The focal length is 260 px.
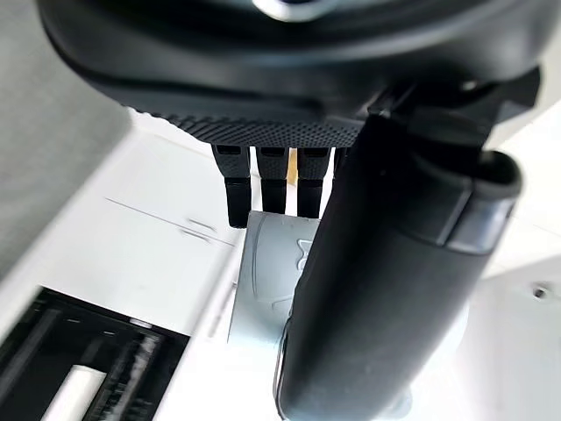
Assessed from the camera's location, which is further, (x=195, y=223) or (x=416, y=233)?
(x=195, y=223)

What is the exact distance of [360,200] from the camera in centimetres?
5.3

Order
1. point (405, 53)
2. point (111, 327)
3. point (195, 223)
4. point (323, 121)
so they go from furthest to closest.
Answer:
point (195, 223)
point (111, 327)
point (323, 121)
point (405, 53)

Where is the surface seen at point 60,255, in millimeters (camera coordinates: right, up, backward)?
(-950, -131, -1067)

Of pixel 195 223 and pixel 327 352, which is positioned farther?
pixel 195 223

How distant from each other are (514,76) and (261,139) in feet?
0.209

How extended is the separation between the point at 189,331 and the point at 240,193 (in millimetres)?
1112

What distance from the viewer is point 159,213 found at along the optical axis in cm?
122.9

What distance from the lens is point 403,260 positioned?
50mm

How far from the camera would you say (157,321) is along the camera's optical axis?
1.063 m

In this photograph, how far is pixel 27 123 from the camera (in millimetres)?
892

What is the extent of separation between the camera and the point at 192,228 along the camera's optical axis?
1.237 metres

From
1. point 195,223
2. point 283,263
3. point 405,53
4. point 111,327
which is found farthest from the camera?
point 195,223

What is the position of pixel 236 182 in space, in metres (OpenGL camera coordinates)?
(-0.029, 0.021, -0.135)

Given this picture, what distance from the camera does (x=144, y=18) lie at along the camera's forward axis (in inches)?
1.67

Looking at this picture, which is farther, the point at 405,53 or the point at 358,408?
the point at 358,408

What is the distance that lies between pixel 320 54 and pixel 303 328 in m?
0.061

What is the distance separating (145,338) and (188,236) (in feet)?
1.455

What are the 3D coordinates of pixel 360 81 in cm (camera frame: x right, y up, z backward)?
(1.2, 2.6, -4.8)

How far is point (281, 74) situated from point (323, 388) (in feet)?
0.246

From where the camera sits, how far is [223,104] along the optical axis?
0.055 metres

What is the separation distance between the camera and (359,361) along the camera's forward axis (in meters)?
0.063
